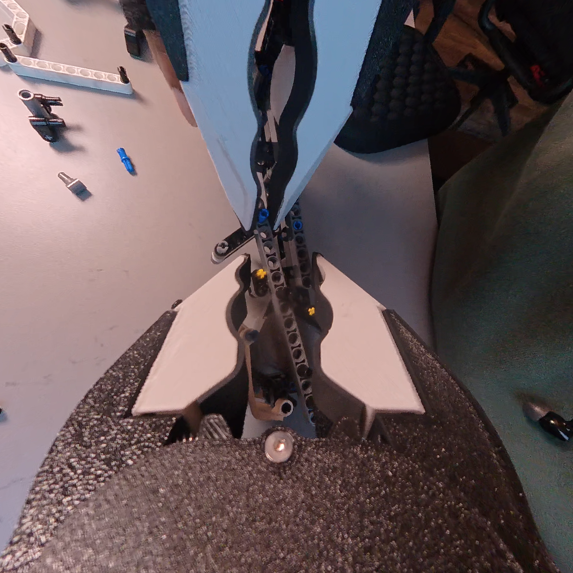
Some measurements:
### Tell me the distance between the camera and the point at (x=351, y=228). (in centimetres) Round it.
Depth: 22 cm.

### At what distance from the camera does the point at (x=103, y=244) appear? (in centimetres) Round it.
Approximately 16 cm.

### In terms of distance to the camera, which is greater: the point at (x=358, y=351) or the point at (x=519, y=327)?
That's the point at (x=519, y=327).

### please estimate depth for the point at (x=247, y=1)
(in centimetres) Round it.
About 7 cm from the camera.

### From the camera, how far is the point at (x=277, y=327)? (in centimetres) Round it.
The camera is 14 cm from the point at (x=277, y=327).

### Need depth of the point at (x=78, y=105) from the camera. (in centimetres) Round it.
That's 18 cm.

